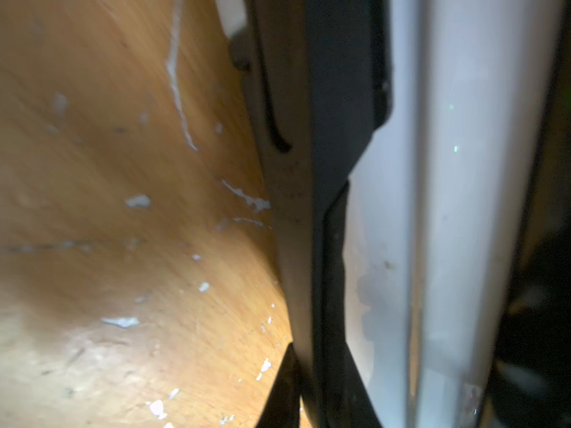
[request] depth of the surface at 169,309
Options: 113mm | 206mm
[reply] 113mm
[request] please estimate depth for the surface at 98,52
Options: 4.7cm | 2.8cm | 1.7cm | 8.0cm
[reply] 8.0cm
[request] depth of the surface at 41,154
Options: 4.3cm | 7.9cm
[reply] 7.9cm
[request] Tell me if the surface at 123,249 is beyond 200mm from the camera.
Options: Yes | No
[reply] No
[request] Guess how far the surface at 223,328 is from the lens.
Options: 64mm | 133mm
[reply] 133mm
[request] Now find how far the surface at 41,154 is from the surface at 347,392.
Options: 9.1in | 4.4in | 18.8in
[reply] 4.4in
